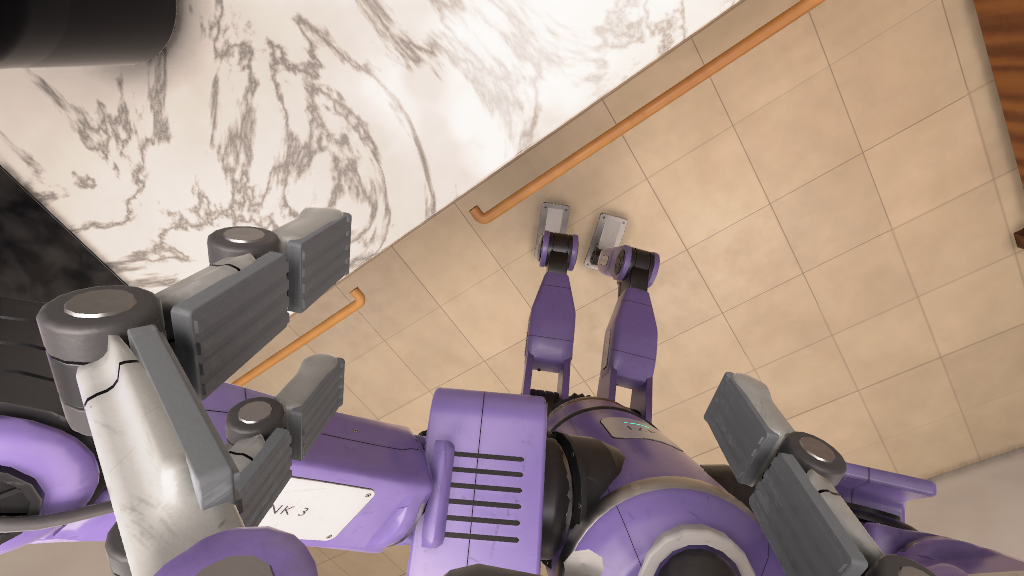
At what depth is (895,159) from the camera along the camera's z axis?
141.0 cm

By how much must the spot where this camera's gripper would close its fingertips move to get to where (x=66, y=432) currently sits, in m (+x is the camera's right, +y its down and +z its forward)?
(-0.201, 0.040, 0.040)

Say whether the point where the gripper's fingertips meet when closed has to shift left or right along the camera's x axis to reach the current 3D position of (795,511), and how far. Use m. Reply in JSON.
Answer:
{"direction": "right", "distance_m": 0.062}

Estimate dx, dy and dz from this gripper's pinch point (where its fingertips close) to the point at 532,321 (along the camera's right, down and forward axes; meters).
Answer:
(0.038, 0.051, 0.827)

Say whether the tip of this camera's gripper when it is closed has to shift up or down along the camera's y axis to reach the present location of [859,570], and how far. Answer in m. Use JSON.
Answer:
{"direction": "down", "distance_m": 0.035}

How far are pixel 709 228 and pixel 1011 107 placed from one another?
2.757 feet

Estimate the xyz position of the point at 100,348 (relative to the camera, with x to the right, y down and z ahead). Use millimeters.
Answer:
(-63, 9, 68)

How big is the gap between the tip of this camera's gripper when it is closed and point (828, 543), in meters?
0.090

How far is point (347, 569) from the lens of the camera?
2.482 m

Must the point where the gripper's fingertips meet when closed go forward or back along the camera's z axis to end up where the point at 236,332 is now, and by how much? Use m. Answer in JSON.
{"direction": "back", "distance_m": 0.063}

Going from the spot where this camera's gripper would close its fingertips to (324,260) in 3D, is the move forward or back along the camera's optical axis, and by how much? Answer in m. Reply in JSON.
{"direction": "back", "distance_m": 0.031}

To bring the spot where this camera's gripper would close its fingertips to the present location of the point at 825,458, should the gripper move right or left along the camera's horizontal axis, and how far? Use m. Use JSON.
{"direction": "right", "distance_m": 0.075}

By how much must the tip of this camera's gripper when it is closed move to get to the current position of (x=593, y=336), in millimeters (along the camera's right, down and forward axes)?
(316, 169, 1603)

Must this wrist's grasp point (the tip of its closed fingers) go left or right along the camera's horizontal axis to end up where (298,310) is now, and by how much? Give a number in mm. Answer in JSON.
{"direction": "left", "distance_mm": 63}

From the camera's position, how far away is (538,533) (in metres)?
0.370

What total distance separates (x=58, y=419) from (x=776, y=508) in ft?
0.890

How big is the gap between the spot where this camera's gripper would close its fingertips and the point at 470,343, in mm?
1683

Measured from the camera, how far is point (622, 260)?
1.098 metres

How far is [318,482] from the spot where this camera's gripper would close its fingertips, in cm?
22.4

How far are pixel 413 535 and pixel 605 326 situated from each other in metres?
1.441
